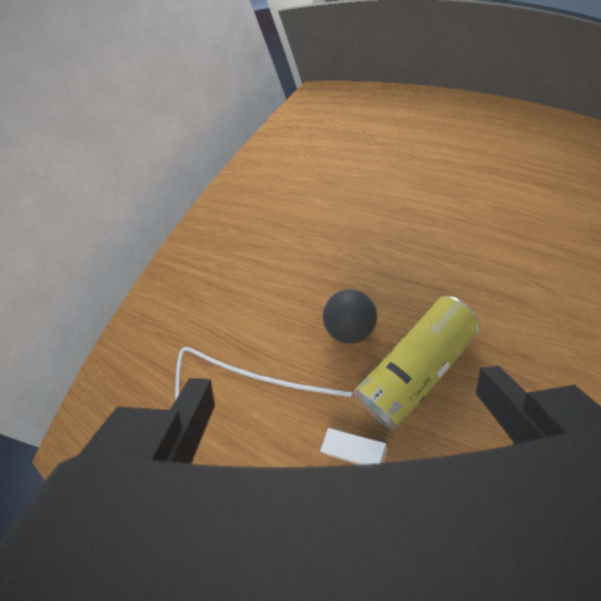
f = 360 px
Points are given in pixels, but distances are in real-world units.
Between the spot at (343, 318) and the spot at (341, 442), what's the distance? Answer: 117 millimetres.
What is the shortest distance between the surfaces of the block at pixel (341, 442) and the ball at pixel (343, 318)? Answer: 89 millimetres.
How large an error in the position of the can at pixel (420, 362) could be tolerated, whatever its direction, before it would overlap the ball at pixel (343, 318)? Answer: 31 millimetres.
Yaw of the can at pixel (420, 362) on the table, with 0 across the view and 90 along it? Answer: 42 degrees.
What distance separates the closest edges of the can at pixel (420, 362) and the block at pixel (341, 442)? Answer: 15 millimetres.
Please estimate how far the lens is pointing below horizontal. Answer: 55 degrees.
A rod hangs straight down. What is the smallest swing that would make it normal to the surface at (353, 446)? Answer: 0 degrees.
